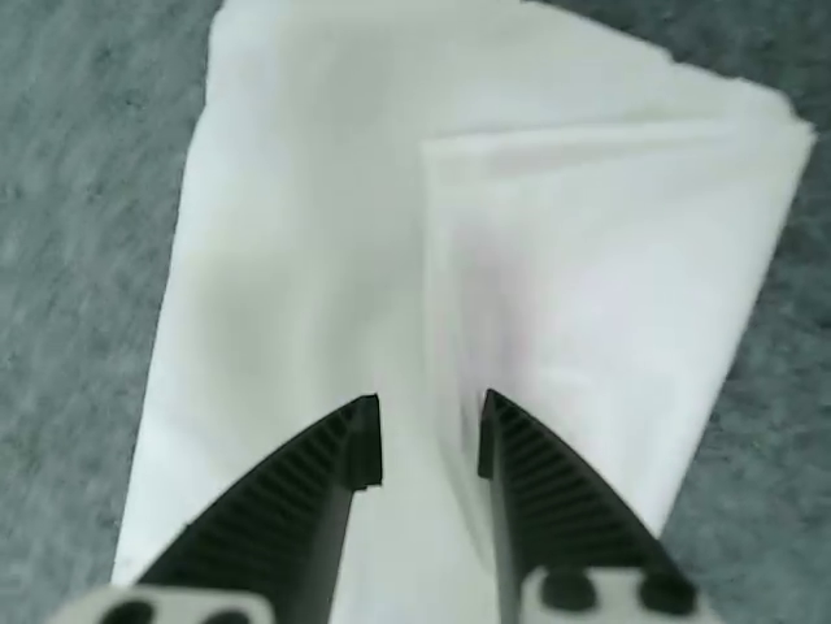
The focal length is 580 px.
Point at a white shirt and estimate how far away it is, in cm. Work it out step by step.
Position in the image: (300, 195)
Edge pixels: (171, 263), (726, 369)
Span in the image = √((726 − 171)² + (369 − 263)²) = 565 px
Actual span ≈ 14.8 cm
Depth = focal length × actual span / span in the image = 580 × 14.8 / 565 = 15.2 cm
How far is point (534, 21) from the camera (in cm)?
14.0
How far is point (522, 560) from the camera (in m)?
0.08
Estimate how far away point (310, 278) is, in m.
0.15
